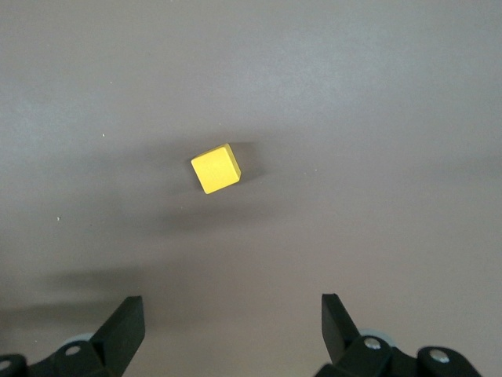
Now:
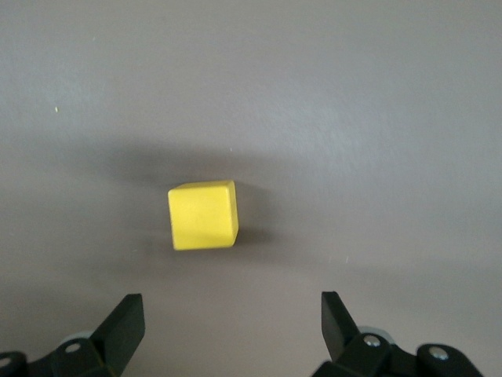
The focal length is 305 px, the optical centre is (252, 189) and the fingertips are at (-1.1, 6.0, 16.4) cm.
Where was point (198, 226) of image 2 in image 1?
[216, 176]
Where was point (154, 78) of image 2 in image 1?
[157, 94]
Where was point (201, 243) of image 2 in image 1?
[221, 186]
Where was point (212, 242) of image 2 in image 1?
[227, 182]
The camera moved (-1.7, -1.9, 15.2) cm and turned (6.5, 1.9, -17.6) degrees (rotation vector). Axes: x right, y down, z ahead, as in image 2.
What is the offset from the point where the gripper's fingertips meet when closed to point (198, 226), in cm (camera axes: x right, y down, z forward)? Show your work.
Same point in image 1: (216, 176)
Lens distortion: small
Without the rotation = (216, 176) rotated by (-6.5, -1.9, 17.6) degrees = (206, 198)
Disparity in y = 198 - 226 = -28 px
Pixels from centre = 198 - 189 = 9 px
Depth = (focal length * move down - pixels from centre * move ahead) / disparity = (305 * (-1.9) - 9 * 15.2) / (-28) = (-579.5 - 136.8) / (-28) = -716.3 / (-28) = 25.6 cm
Right of the camera = (x - centre x) * depth / focal length = (198 - 252) * 25.6 / 305 = -4.5 cm
Down from the camera = (y - centre y) * depth / focal length = (226 - 189) * 25.6 / 305 = 3.1 cm
From the fingertips = (right, down, depth) - fingertips = (-4.5, 3.1, 25.6) - (-1.1, 6.0, 16.4) = (-3.4, -2.9, 9.2) cm
Between the fingers? no
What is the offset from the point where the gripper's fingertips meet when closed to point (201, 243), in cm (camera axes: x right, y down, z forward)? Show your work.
Same point in image 1: (221, 186)
Lens distortion: small
Without the rotation = (221, 186) rotated by (-6.5, -1.9, 17.6) degrees = (208, 209)
Disparity in y = 209 - 243 = -34 px
Pixels from centre = 209 - 189 = 20 px
Depth = (focal length * move down - pixels from centre * move ahead) / disparity = (305 * (-1.9) - 20 * 15.2) / (-34) = (-579.5 - 304) / (-34) = -883.5 / (-34) = 26.0 cm
Right of the camera = (x - centre x) * depth / focal length = (201 - 252) * 26.0 / 305 = -4.3 cm
Down from the camera = (y - centre y) * depth / focal length = (243 - 189) * 26.0 / 305 = 4.6 cm
From the fingertips = (right, down, depth) - fingertips = (-4.3, 4.6, 26.0) - (-1.1, 6.0, 16.4) = (-3.2, -1.4, 9.6) cm
Between the fingers? no
